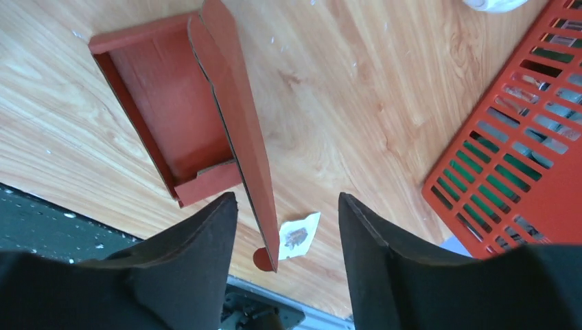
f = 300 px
### How far is the spot at pixel column 332, row 33 from where the picture was taken? Use inches. No need to be exact.
9 in

### closest to cam between the spot at pixel column 75, row 51 and the spot at pixel column 438, row 163?
the spot at pixel column 75, row 51

### What's the camera's distance to the spot at pixel column 18, row 247? Use inches. No need to be exact.
9 in

### What's the distance to the spot at pixel column 173, row 221 from the camera position? Use inches. No need to be exact.
11 in

